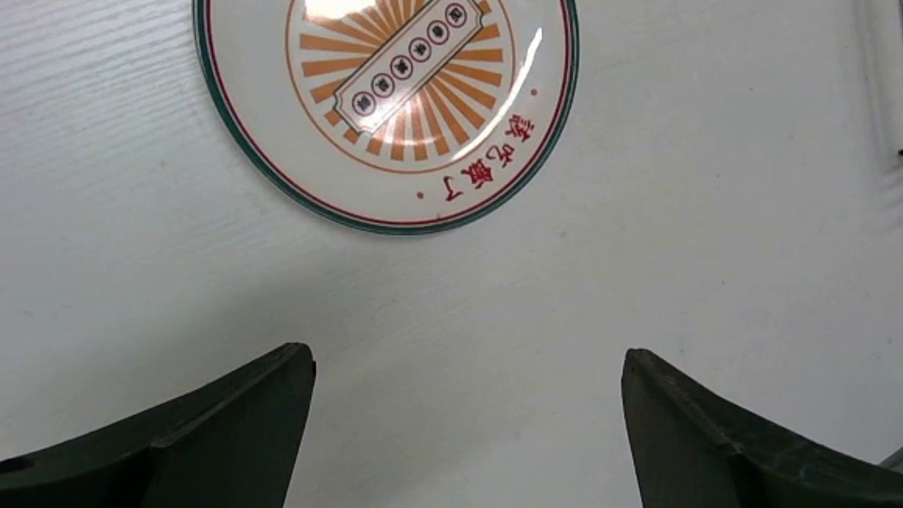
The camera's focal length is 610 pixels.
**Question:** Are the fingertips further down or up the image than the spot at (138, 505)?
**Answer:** up

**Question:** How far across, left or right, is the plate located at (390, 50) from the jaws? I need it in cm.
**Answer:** 4.2cm to the left

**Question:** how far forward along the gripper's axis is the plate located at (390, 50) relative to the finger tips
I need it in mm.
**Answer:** roughly 190mm

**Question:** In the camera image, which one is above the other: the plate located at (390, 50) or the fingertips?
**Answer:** the plate located at (390, 50)

